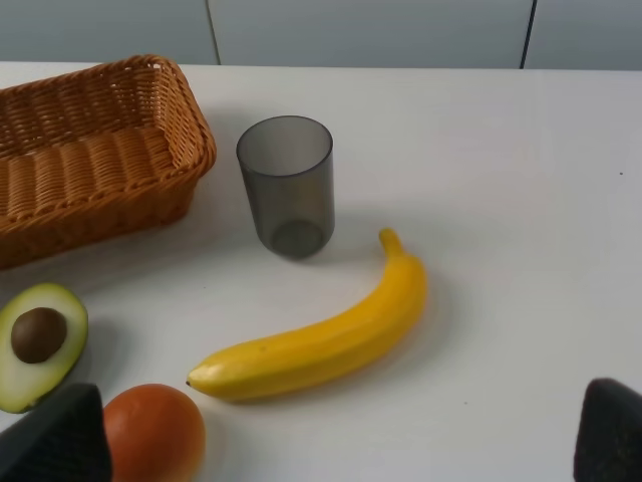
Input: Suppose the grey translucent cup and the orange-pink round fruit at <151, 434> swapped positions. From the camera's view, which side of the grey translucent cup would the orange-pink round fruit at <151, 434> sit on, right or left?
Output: Right
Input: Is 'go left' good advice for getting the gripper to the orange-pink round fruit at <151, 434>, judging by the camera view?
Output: Yes
